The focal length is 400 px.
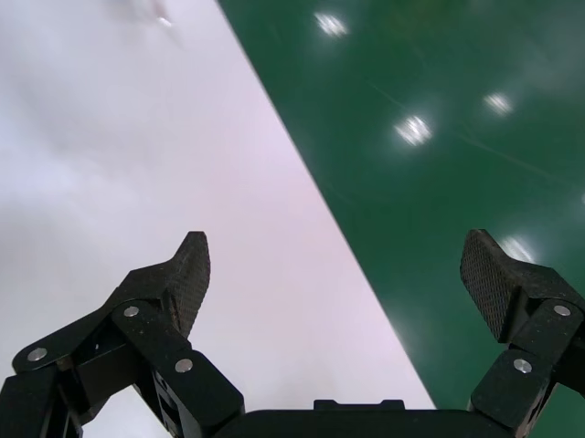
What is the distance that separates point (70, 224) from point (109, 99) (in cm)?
21.8

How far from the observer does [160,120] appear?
0.641 metres

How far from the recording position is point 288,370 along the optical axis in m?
0.513

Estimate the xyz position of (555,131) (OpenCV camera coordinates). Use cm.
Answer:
(53.7, -17.8, 78.4)

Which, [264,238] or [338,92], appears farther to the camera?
[338,92]

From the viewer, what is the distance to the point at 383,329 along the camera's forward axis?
0.563m

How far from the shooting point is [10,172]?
555mm

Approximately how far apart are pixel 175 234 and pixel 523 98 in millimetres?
746

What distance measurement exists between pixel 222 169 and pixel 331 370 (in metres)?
0.338

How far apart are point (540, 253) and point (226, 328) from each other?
54.2 cm

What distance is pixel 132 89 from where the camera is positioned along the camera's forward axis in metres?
0.653

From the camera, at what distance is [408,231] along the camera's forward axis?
2.131ft

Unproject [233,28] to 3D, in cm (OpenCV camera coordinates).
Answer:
(-11.3, -36.6, 77.4)

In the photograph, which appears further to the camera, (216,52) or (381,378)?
(216,52)

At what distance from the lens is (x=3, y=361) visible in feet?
1.495

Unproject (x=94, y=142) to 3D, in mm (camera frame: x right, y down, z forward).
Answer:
(-290, -112, 600)

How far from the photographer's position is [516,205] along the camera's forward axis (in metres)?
0.702

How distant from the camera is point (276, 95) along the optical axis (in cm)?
73.0

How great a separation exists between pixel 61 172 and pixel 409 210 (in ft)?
1.747

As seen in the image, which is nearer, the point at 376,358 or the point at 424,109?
the point at 376,358

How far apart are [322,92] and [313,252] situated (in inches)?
12.69
